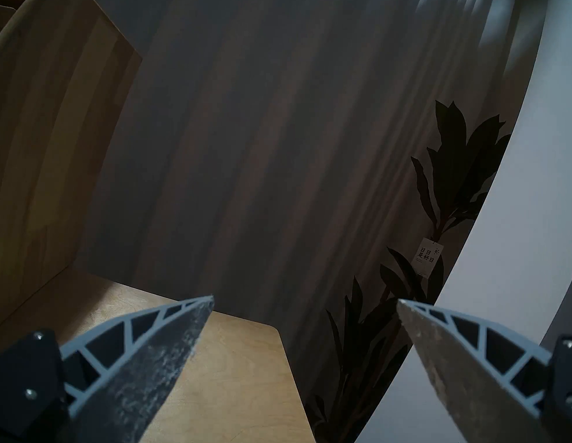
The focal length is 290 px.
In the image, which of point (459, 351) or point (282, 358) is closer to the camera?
point (459, 351)

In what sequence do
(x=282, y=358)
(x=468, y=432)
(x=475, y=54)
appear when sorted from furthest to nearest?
(x=475, y=54) → (x=282, y=358) → (x=468, y=432)

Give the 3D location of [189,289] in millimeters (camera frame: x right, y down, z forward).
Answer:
(-375, 263, 1095)

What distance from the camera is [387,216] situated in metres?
1.200

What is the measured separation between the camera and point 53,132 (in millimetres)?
297

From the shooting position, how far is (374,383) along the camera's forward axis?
1.010 metres

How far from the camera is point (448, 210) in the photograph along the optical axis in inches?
37.22

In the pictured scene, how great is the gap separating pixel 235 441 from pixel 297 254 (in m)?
0.871

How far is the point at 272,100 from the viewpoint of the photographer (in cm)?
102.7

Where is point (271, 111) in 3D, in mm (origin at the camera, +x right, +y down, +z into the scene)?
(-57, -405, 1032)

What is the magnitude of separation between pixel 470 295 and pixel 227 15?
1.143 m

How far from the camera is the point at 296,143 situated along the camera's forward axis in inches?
42.39

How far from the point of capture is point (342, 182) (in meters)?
1.141

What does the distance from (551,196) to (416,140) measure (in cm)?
86.2

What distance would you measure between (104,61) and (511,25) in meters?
1.912

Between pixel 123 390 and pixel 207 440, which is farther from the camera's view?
pixel 207 440

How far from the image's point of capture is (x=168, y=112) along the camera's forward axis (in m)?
0.980
